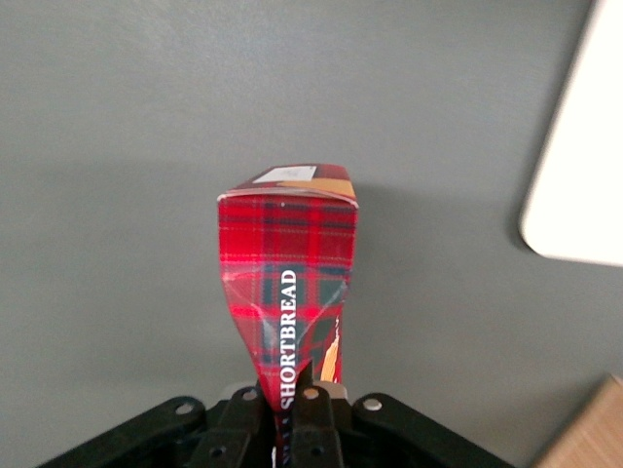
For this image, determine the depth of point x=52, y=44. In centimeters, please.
Around 28.8 cm.
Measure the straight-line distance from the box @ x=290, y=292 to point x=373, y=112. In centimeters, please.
Around 25.4 cm.
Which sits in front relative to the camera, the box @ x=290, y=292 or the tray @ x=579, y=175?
The box.
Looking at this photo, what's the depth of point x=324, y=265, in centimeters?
Around 11.5 cm.
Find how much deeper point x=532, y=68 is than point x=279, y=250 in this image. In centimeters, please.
Around 21.2 cm.
